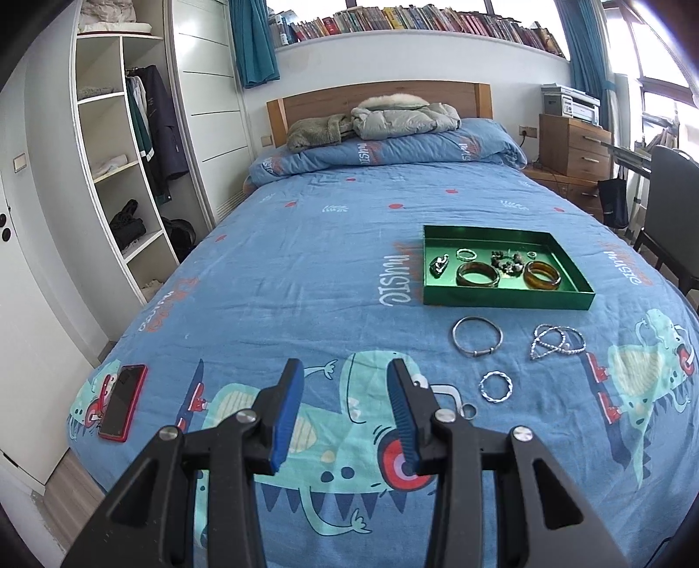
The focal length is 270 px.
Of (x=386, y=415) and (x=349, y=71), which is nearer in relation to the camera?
(x=386, y=415)

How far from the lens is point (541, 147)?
4.720 feet

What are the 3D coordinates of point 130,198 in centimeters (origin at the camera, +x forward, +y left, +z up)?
(93.6, 105.5, 47.2)

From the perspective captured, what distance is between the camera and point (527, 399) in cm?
24.2

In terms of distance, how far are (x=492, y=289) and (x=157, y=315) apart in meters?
0.659

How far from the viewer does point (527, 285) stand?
385 millimetres

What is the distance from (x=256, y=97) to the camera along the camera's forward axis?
4.966ft

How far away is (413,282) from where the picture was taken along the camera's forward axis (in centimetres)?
43.6

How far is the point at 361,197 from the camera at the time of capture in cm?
84.7

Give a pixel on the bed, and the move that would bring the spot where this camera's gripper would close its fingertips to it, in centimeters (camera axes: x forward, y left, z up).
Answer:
(306, 262), offset (41.5, 8.1, 10.0)

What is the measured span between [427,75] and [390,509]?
210.9 centimetres

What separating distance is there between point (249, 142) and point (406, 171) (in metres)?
1.333

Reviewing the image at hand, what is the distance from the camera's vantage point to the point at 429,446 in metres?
0.068

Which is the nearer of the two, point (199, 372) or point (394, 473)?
point (394, 473)

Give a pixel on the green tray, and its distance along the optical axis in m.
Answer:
(507, 300), 0.346 m

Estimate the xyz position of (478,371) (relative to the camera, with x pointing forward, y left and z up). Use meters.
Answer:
(0.289, -0.161, -0.093)

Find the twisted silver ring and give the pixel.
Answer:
(495, 386)

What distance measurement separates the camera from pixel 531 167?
1.382 metres

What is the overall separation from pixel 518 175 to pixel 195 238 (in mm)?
1855

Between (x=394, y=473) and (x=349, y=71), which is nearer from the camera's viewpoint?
(x=394, y=473)
